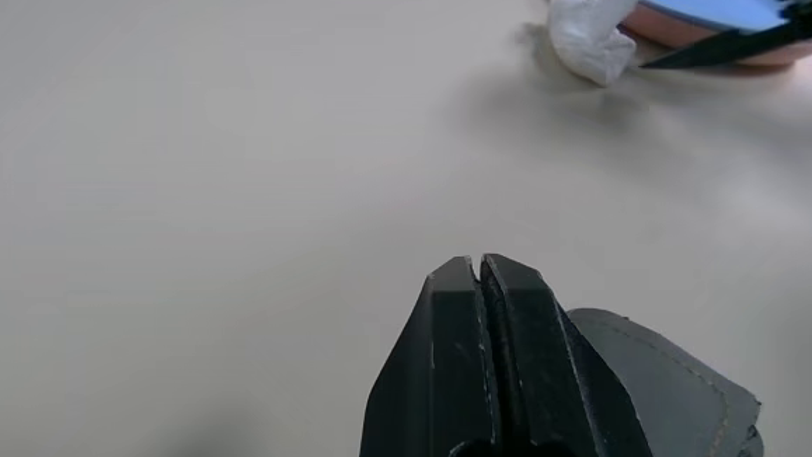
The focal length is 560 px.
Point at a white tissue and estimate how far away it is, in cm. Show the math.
Location: (588, 44)
Endpoints: (549, 16), (624, 35)
Apparent size = √((624 − 549)² + (35 − 16)²) = 77 px
Actual size ≈ 4.4 cm
Depth = focal length × actual size ÷ apparent size = 560 × 4.4 ÷ 77 = 32.0 cm
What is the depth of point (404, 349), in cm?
7.2
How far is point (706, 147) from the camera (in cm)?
27.2
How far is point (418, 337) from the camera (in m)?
0.073
